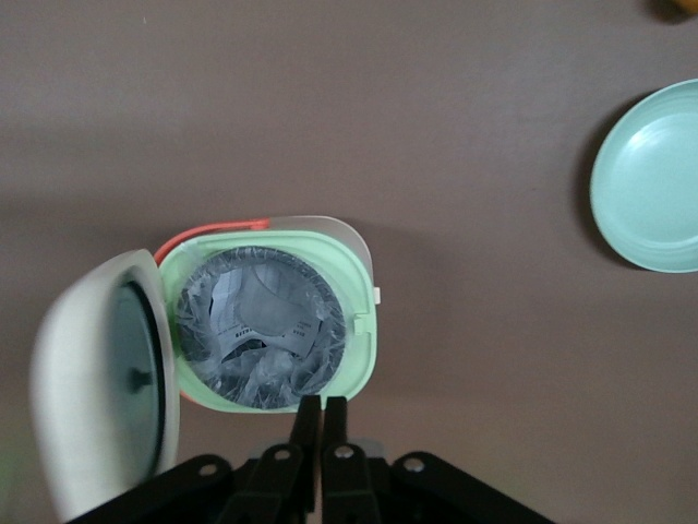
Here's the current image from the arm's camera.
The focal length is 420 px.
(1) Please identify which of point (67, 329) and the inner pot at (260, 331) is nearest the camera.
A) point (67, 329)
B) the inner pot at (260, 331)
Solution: A
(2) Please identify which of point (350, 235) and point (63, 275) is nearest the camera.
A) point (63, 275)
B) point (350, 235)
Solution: B
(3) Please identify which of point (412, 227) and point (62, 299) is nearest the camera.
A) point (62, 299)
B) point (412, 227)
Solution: A
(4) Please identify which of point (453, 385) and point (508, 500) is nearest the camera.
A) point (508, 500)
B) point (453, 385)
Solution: A
